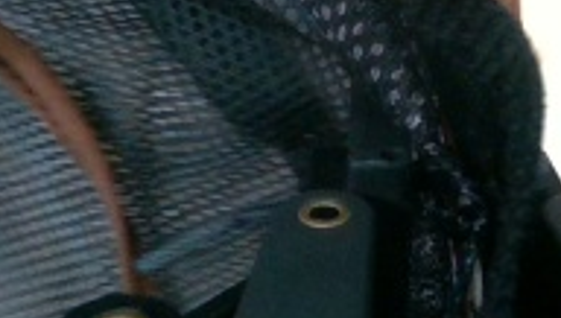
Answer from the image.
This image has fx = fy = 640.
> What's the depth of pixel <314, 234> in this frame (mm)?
Roughly 71 mm from the viewpoint.
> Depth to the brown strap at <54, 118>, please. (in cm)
Roughly 16.0 cm from the viewpoint.
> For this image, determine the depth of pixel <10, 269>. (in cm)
14.6 cm.
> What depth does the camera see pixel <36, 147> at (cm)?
Maybe 16.1 cm.
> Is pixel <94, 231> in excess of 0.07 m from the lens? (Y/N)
Y
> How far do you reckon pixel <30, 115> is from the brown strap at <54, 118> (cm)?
Approximately 0.9 cm.
